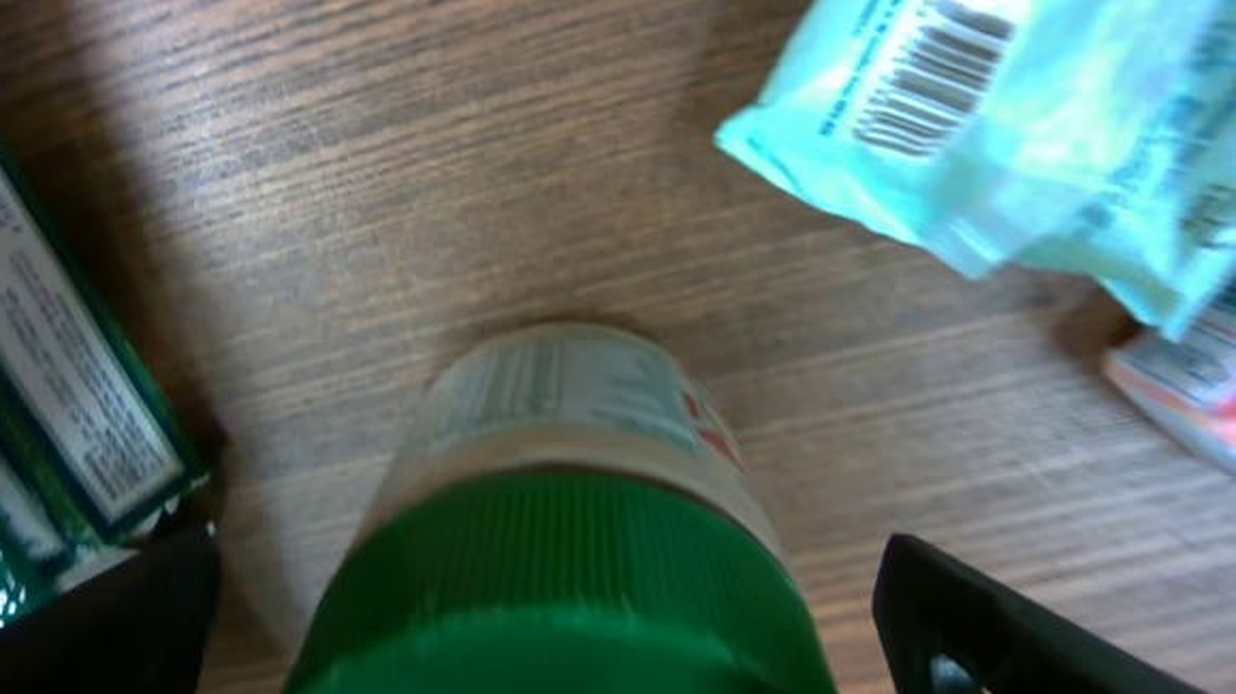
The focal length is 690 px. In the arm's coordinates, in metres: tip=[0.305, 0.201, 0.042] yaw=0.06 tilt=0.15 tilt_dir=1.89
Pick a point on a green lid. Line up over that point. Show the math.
Green lid: pixel (556, 584)
Going straight down, the gripper lands at: (556, 407)
Offset right in the image ~ 0.002 m
Offset up in the image ~ 0.019 m, after correcting for the viewing angle (in raw pixels, the point is below the landing spot)
Image right, in the arm's axes = (cos(yaw), sin(yaw)) = (cos(0.06), sin(0.06)) = (0.998, 0.060)
Image up, in the arm's axes = (-sin(yaw), cos(yaw)) = (-0.060, 0.998)
Move = offset right * image right + offset up * image up = 0.002 * (0.998, 0.060) + 0.019 * (-0.060, 0.998) = (0.001, 0.019) m
Goal = tip + move = (0.305, 0.201) + (0.001, 0.019) = (0.306, 0.220) m
Distance to move = sqrt(0.001**2 + 0.019**2) = 0.019 m
Lined up to begin with (within 0.02 m)? 0.019 < 0.02, so yes
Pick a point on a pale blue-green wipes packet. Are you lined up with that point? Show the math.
Pale blue-green wipes packet: pixel (983, 67)
Going straight down, the gripper lands at: (556, 407)
Offset right in the image ~ 0.061 m
Offset up in the image ~ 0.066 m
Image right, in the arm's axes = (cos(yaw), sin(yaw)) = (cos(0.06), sin(0.06)) = (0.998, 0.060)
Image up, in the arm's axes = (-sin(yaw), cos(yaw)) = (-0.060, 0.998)
Move = offset right * image right + offset up * image up = 0.061 * (0.998, 0.060) + 0.066 * (-0.060, 0.998) = (0.057, 0.070) m
Goal = tip + move = (0.305, 0.201) + (0.057, 0.070) = (0.362, 0.271) m
Distance to move = sqrt(0.057**2 + 0.070**2) = 0.090 m
Lined up (within 0.02 m)? 0.090 >= 0.02, so no
